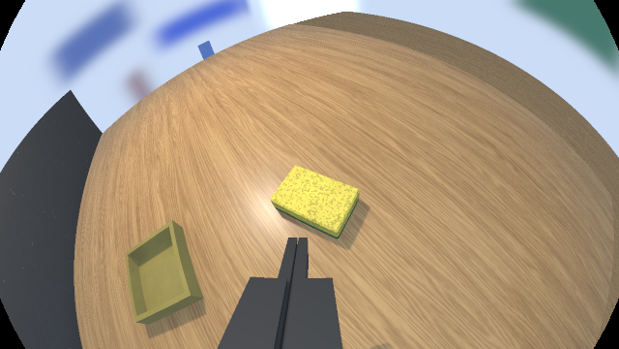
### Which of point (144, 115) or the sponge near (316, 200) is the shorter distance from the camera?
the sponge near (316, 200)

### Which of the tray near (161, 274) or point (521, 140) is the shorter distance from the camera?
the tray near (161, 274)

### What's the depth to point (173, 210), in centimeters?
about 29.4 cm

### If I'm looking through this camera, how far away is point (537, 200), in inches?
about 7.4 in

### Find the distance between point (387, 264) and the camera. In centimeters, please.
about 20.3 cm

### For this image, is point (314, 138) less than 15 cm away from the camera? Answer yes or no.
no

